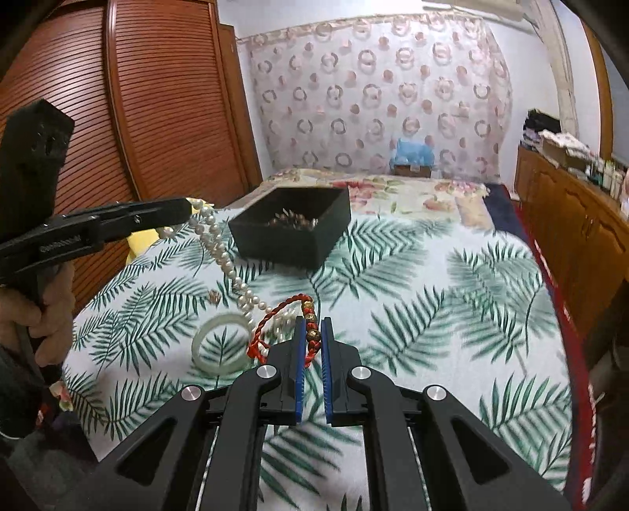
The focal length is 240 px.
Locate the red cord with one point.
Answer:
[275, 318]

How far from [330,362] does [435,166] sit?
215.9 centimetres

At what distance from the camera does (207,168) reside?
1.13 m

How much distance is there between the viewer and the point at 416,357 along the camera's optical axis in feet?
0.59

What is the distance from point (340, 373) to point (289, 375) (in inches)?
0.72

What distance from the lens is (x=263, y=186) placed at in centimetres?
138.1

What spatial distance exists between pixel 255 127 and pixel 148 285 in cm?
227.7

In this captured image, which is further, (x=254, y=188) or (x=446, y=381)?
(x=254, y=188)

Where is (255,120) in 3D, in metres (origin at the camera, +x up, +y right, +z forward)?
(1.433, -0.573, 2.050)

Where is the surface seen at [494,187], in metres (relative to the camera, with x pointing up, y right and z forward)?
(0.451, 1.045, 1.059)

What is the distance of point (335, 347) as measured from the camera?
0.09 metres

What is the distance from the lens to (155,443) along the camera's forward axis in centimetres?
4.4

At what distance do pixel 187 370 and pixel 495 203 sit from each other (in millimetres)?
1336

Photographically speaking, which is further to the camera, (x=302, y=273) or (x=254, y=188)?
(x=254, y=188)

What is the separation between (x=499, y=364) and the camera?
5.83 inches

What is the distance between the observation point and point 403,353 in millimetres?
184

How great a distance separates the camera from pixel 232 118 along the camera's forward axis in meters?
1.19

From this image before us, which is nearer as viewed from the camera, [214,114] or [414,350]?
[414,350]
